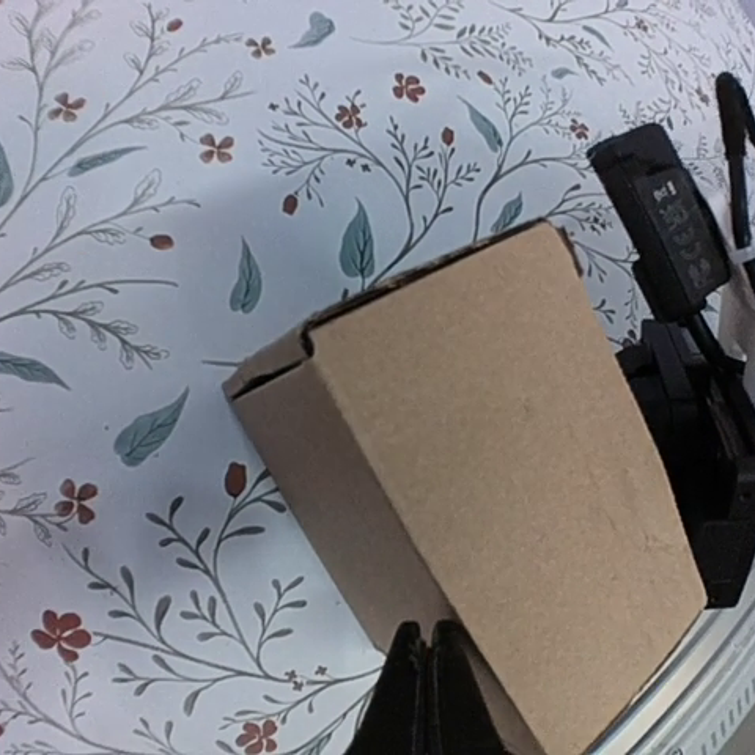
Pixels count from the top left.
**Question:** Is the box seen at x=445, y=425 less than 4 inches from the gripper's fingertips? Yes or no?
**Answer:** yes

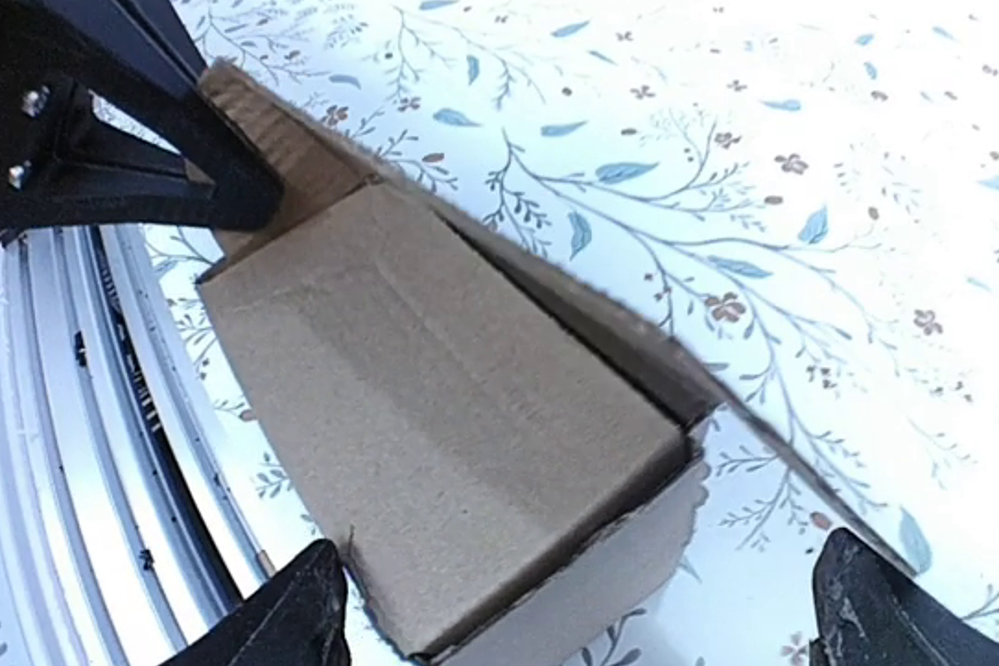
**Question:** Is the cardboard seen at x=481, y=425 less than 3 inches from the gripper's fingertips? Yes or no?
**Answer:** yes

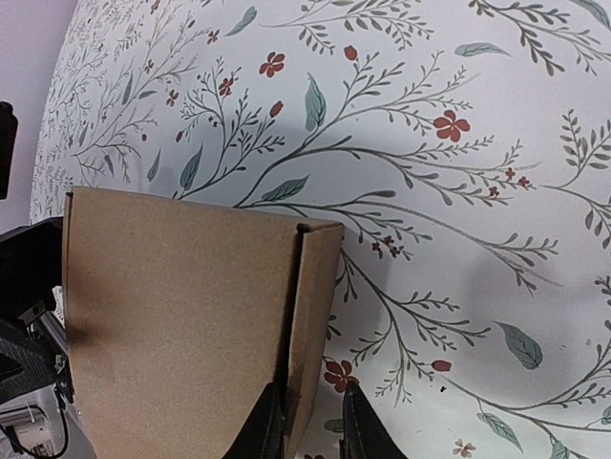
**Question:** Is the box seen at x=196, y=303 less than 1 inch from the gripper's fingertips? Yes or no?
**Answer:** no

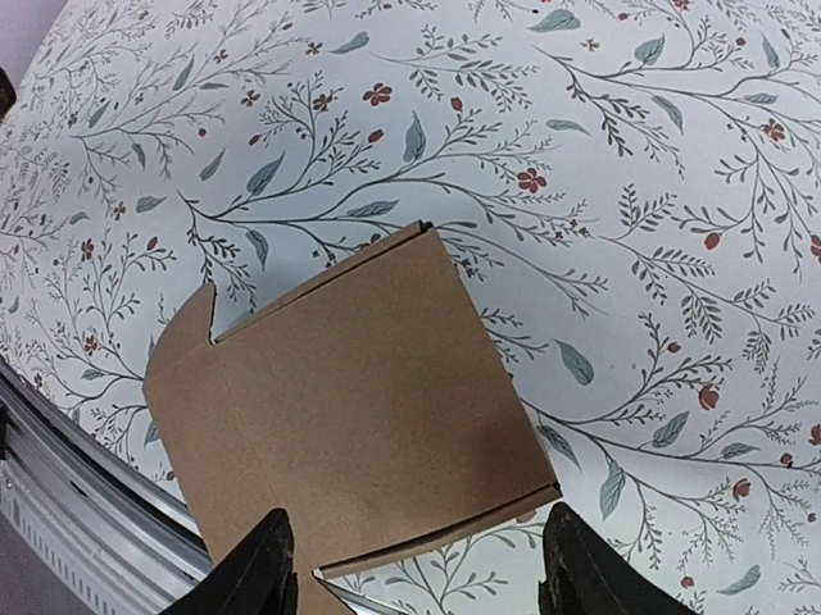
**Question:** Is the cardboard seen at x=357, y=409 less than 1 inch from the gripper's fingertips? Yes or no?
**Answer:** no

